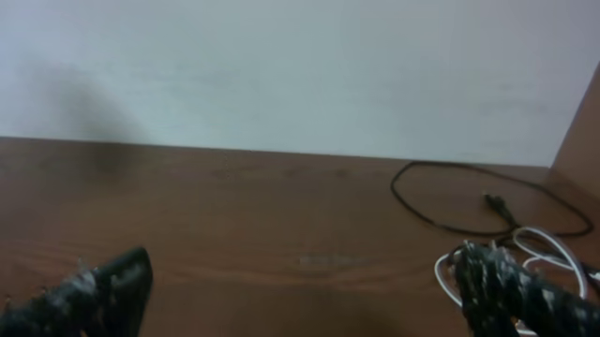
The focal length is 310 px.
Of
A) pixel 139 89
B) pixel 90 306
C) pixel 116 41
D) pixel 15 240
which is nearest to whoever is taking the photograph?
pixel 90 306

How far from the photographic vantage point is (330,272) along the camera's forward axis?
0.346 meters

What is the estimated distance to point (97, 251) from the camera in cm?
35.4

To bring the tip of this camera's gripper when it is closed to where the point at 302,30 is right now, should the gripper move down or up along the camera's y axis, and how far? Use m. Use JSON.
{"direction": "up", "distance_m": 0.276}

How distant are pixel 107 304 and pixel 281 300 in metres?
0.260

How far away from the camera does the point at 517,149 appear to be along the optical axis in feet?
2.066

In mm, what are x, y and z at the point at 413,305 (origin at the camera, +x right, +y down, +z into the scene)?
(121, 143, 312)

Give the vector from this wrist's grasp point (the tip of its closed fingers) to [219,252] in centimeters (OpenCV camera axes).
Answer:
(-9.3, 6.8, 27.1)

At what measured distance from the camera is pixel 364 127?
0.613m

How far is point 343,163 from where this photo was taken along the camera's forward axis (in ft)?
1.989

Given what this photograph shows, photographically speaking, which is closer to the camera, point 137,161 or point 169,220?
point 169,220

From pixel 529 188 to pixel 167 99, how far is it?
27.76 inches

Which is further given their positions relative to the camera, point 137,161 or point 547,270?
point 137,161

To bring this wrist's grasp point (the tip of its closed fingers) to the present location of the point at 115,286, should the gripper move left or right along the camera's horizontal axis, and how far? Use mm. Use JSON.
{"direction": "left", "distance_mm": 45}

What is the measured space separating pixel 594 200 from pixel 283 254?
0.563 meters

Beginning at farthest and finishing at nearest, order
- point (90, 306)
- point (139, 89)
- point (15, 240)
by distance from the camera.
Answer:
point (139, 89), point (15, 240), point (90, 306)

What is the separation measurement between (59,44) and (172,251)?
18.47 inches

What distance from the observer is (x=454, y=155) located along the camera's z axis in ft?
2.093

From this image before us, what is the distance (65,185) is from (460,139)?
2.366ft

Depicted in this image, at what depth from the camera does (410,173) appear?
1.906 feet

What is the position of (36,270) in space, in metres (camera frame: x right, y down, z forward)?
(-0.282, 0.111, 0.325)

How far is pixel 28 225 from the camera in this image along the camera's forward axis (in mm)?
389

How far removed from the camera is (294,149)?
63.6 centimetres

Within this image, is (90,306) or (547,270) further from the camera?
(547,270)

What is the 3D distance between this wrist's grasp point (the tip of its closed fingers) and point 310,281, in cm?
25.6

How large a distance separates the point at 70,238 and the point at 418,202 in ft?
1.614

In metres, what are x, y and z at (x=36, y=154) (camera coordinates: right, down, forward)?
(-0.488, -0.023, 0.563)
